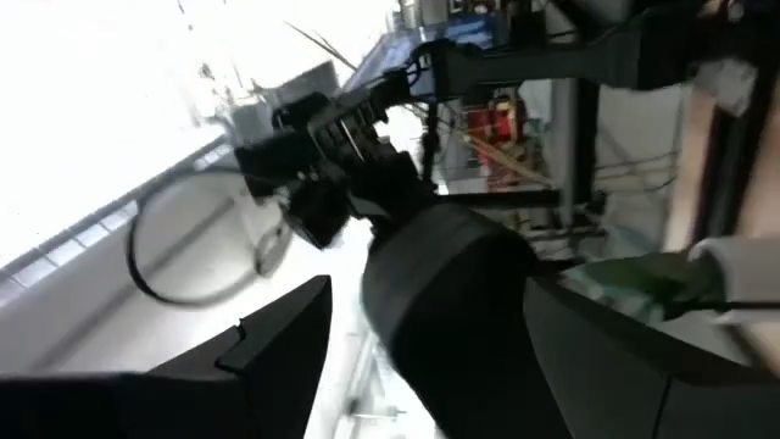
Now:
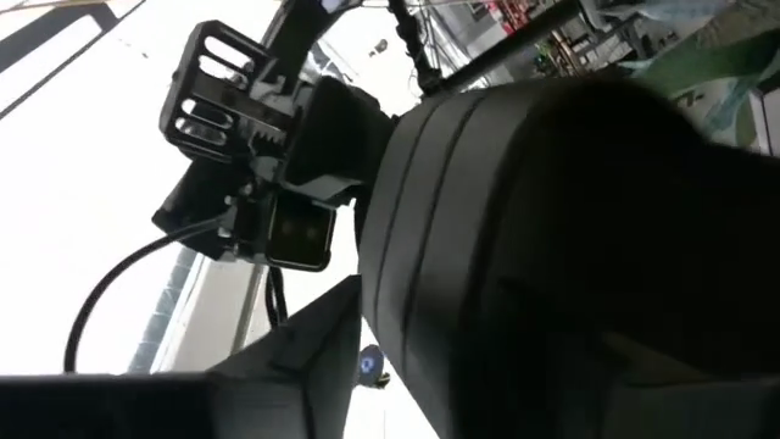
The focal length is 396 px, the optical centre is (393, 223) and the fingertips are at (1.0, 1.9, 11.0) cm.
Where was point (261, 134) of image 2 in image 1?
[351, 156]
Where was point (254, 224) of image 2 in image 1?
[304, 198]
